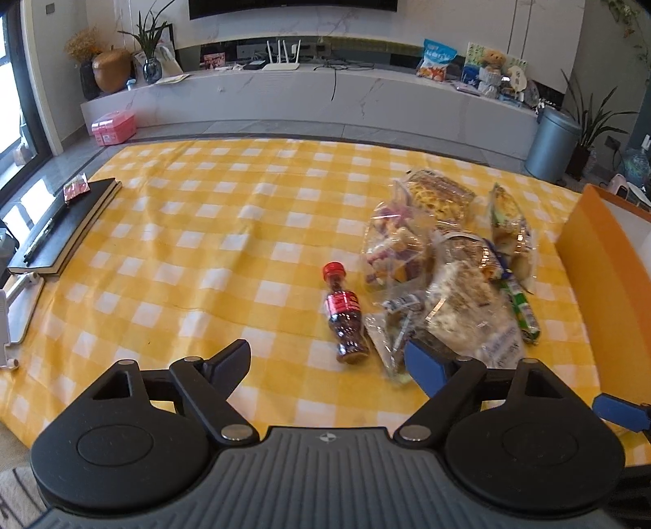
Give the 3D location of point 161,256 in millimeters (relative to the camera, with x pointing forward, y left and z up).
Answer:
(321, 195, 20)

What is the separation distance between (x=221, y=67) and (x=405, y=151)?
66.05 inches

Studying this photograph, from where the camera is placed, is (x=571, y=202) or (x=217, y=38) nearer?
(x=571, y=202)

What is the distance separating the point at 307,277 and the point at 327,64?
1.653 m

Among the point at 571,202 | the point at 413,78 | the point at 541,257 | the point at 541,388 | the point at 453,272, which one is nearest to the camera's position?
the point at 541,388

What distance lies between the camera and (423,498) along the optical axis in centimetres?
4.2

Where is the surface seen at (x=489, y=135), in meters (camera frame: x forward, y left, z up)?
(1.404, -0.913, 0.769)

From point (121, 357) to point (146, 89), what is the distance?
1.996m

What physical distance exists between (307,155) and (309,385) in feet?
1.237

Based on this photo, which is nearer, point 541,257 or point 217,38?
point 541,257

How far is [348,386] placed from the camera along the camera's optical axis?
234 millimetres

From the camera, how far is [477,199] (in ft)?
1.308

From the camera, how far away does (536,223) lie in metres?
0.391

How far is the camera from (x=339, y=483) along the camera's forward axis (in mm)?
47

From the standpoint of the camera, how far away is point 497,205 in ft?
0.998

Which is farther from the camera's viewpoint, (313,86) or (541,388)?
(313,86)

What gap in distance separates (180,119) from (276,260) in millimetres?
1827

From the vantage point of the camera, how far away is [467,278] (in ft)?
0.777

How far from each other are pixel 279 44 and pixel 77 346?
1.820 meters

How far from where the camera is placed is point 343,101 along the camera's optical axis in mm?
1435

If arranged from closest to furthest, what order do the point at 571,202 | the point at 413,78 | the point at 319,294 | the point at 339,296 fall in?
the point at 339,296
the point at 319,294
the point at 571,202
the point at 413,78

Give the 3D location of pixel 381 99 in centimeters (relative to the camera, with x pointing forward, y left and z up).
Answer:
(139.5, -28.3, 91.1)

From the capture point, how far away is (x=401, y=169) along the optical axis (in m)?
0.460
